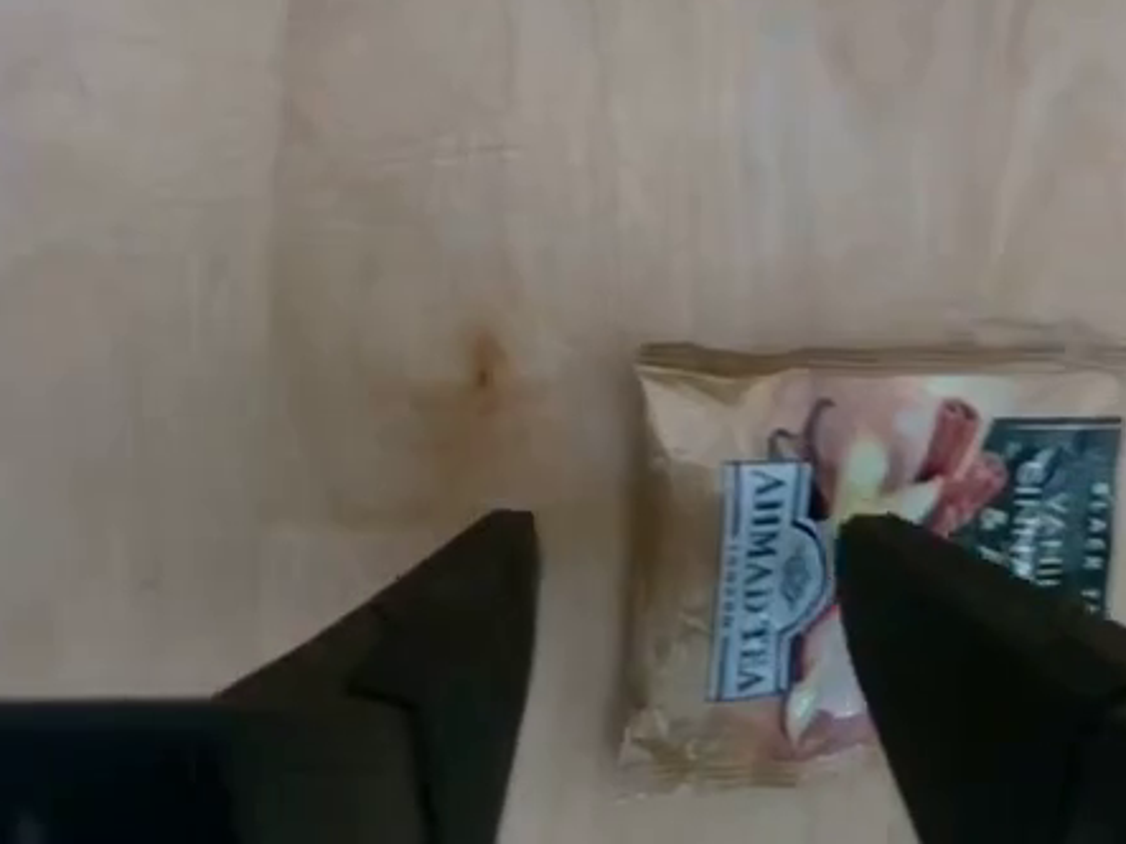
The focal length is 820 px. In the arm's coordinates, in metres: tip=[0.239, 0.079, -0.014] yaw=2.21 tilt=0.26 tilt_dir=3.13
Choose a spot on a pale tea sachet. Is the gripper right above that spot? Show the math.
Pale tea sachet: pixel (766, 575)
Where the gripper would land: (687, 529)
Error right in the picture ≈ 0.009 m
Error up in the picture ≈ -0.004 m
Picture right, in the arm's axes = (cos(yaw), sin(yaw)) = (cos(2.21), sin(2.21)) = (-0.597, 0.803)
Picture up, in the arm's axes = (-sin(yaw), cos(yaw)) = (-0.803, -0.597)
Move = error right · picture right + error up · picture up = 0.009 · (-0.597, 0.803) + (-0.004) · (-0.803, -0.597) = (-0.002, 0.010) m
Goal = tip + move = (0.239, 0.079) + (-0.002, 0.010) = (0.237, 0.089) m
Length of the move = √((-0.002)² + 0.010²) = 0.010 m
Lined up (within 0.02 m)? 0.010 < 0.02, so yes
